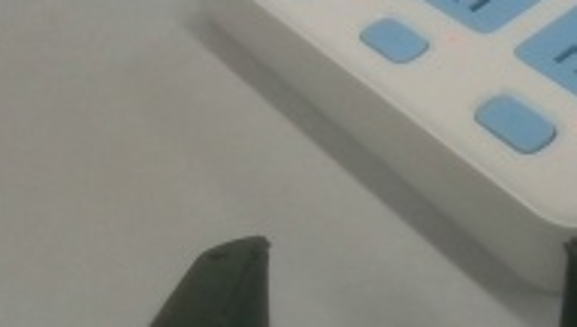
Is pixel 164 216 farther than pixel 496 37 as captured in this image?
Yes

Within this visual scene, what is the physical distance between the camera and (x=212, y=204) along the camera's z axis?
187mm

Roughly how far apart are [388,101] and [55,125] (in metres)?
0.114

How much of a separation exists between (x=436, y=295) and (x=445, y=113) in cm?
4.3

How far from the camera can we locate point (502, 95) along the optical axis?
0.153 metres

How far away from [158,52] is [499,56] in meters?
0.121

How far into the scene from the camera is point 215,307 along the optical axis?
7.9cm

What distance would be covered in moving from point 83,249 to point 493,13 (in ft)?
0.416

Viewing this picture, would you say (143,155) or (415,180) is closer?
(415,180)

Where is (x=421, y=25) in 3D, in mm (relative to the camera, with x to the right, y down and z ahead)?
(35, -36, 174)

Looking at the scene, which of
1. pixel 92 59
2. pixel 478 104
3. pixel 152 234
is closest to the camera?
pixel 478 104

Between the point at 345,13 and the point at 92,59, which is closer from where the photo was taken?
the point at 345,13

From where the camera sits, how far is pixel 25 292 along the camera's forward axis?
179mm

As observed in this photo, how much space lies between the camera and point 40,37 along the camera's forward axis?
0.826ft

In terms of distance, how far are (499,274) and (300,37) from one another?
82 millimetres

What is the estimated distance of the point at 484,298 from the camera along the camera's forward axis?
0.152 m

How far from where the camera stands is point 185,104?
0.215m

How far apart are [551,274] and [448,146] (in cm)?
3.7

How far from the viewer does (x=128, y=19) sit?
0.250 metres

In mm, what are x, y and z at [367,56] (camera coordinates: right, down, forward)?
(21, -27, 171)

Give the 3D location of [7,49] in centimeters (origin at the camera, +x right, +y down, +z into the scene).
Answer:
(-9.8, -3.9, 25.1)

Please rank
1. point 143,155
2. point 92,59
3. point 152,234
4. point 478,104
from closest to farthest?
point 478,104
point 152,234
point 143,155
point 92,59

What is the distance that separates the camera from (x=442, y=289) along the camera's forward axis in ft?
0.510
